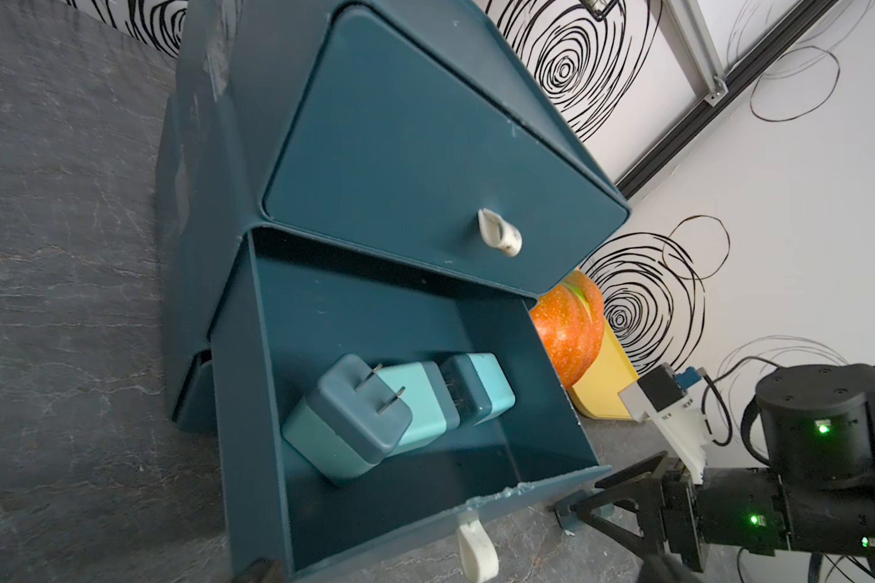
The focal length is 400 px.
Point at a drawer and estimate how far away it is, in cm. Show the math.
Location: (318, 300)
Endpoints: (216, 412), (551, 366)
Size in pixels = √((551 − 216)² + (412 − 366)²) = 338 px
Physical size ≈ 19.1 cm
Depth = focal length × physical size ÷ size in pixels = 400 × 19.1 ÷ 338 = 22.6 cm
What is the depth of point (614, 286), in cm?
88.0
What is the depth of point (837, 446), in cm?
24.3
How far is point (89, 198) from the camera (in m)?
0.267
